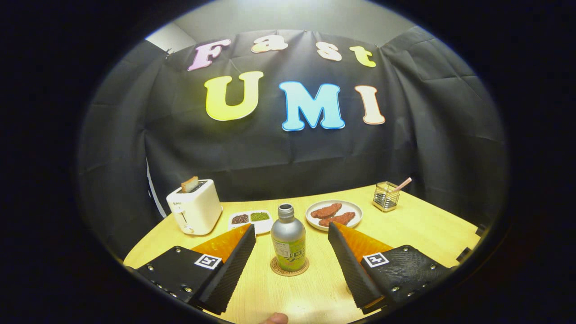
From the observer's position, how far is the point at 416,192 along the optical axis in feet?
2.402

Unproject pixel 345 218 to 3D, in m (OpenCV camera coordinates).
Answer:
(0.164, 0.180, 0.414)

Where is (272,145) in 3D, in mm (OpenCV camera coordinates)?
(-90, -117, 660)

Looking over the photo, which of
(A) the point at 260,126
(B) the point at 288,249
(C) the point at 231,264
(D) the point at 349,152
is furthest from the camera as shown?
(D) the point at 349,152

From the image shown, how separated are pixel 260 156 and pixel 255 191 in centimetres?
19.6

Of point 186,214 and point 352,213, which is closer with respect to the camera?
point 186,214

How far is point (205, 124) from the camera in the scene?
0.577m

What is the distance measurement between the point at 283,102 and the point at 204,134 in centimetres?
40.9

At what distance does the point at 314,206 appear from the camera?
20.32 inches

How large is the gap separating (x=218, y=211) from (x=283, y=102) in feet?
1.996

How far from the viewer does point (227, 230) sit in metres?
0.404

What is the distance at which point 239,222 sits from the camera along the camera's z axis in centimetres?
43.9

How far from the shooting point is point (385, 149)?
766 mm

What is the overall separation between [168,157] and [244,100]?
515mm

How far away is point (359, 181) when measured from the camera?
0.773m

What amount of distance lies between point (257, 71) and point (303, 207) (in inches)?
30.08

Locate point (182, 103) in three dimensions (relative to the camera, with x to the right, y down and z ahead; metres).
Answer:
(-0.562, -0.380, 0.525)

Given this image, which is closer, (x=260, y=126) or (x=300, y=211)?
(x=300, y=211)

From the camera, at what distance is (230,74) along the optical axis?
552 millimetres

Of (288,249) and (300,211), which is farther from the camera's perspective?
(300,211)

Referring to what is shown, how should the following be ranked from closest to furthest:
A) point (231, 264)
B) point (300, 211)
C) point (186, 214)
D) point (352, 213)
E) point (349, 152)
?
point (231, 264) → point (186, 214) → point (352, 213) → point (300, 211) → point (349, 152)

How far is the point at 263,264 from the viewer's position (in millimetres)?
258

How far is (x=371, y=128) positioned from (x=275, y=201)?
682 mm
